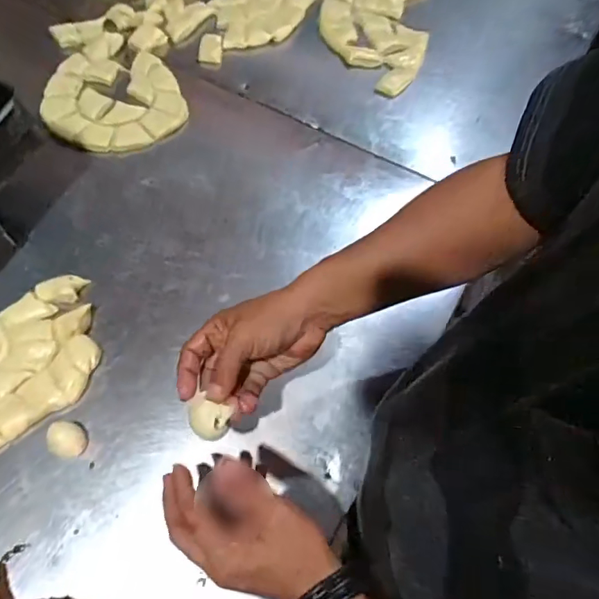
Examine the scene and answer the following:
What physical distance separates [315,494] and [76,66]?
2.148 ft

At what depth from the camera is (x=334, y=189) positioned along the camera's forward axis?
0.620 meters

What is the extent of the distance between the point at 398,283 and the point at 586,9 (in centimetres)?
72.9

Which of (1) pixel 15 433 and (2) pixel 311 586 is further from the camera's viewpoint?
(1) pixel 15 433

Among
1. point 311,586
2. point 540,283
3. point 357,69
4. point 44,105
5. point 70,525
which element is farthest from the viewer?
point 357,69

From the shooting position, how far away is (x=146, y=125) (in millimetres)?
638

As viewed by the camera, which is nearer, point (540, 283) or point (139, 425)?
point (540, 283)

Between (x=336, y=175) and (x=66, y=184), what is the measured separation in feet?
1.133

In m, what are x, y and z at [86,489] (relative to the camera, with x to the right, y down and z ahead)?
(-0.206, 0.183, 0.444)

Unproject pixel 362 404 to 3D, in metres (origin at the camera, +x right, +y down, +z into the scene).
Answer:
(0.063, 0.110, 0.502)

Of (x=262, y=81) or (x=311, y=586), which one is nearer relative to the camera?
(x=311, y=586)

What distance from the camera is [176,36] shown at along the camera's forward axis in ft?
2.434

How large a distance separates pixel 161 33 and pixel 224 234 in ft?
1.183

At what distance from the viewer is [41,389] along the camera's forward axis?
0.474 metres

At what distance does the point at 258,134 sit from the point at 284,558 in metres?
0.524

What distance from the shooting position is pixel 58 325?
1.638 feet

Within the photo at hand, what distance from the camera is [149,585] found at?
0.416 meters

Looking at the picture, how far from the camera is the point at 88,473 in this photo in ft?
1.474

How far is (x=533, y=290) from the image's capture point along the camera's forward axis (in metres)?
0.386

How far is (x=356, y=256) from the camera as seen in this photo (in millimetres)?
391

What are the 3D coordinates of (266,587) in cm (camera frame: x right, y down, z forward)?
(-2.3, 19.3, 31.5)

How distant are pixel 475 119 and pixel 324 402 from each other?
0.448 m

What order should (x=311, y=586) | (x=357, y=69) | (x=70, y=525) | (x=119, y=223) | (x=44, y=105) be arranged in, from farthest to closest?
(x=357, y=69) > (x=44, y=105) > (x=119, y=223) > (x=70, y=525) > (x=311, y=586)
